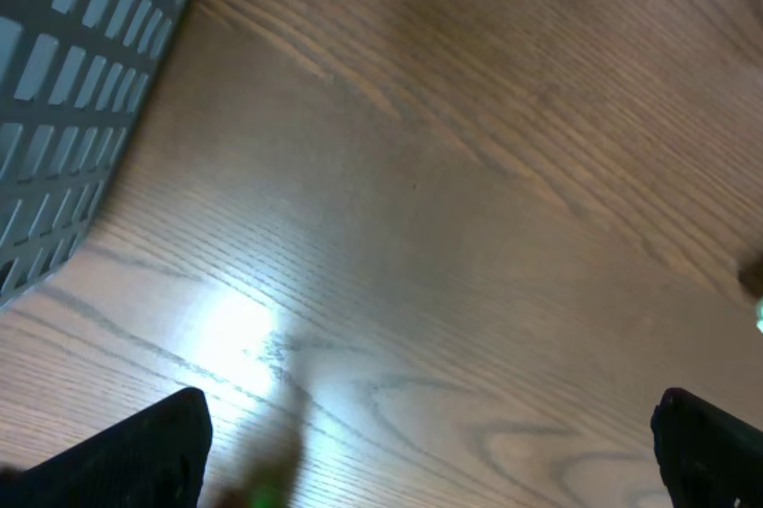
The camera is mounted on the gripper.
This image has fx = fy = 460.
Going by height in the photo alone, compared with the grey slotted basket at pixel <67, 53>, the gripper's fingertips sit lower.
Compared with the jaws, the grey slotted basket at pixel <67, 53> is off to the left.
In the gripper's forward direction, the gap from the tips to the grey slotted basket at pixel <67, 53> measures 13.7 cm.
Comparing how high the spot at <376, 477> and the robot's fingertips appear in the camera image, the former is lower.
